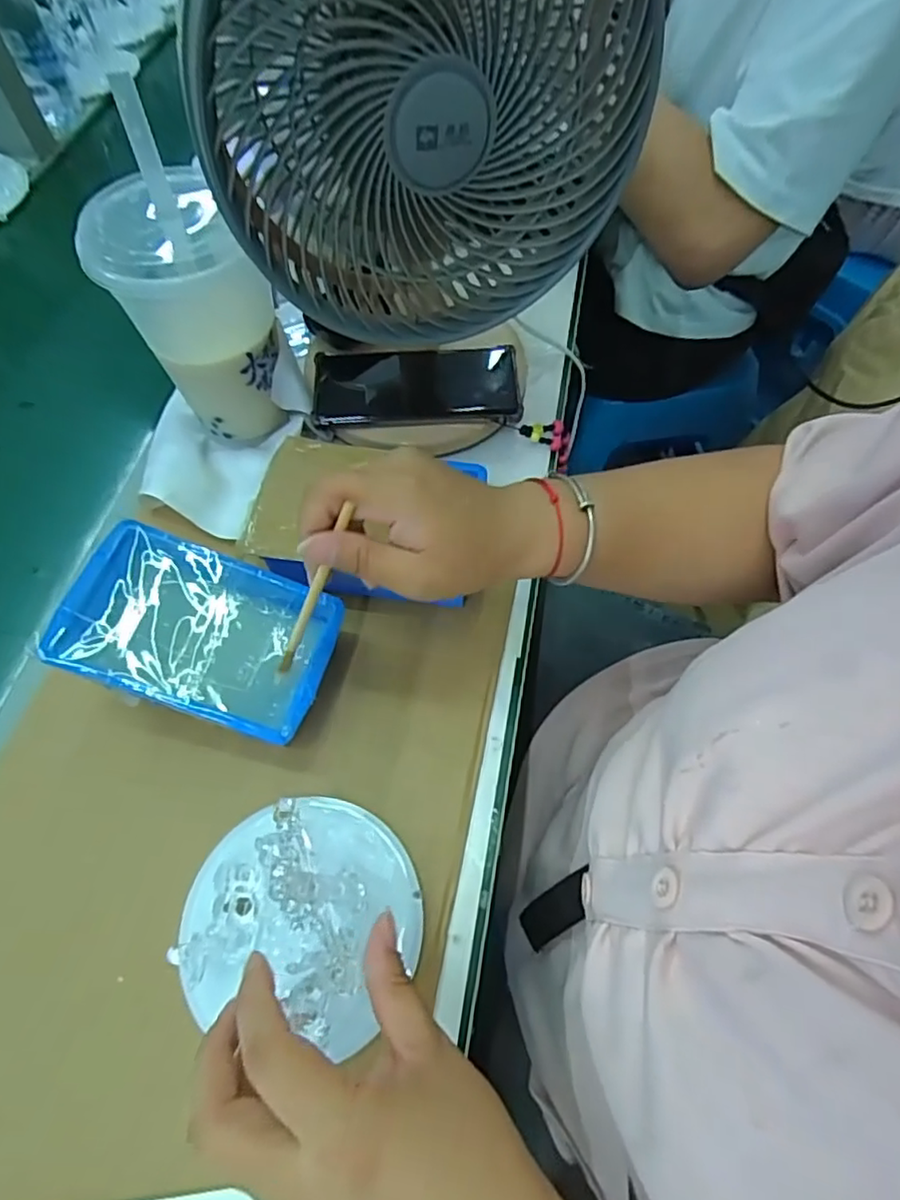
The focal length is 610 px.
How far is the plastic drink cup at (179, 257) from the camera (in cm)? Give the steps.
Edge pixels: (115, 73), (256, 443)
Physical span ≈ 27.4 cm
Span in pixels = √((256 − 115)² + (443 − 73)²) = 396 px
Distance = focal length × physical span ÷ span in pixels = 610 × 27.4 ÷ 396 = 42.2 cm
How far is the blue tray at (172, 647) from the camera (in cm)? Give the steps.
Edge pixels: (69, 589), (321, 682)
Physical span ≈ 16.3 cm
Span in pixels = √((321 − 69)² + (682 − 589)²) = 269 px
Distance = focal length × physical span ÷ span in pixels = 610 × 16.3 ÷ 269 = 37.0 cm
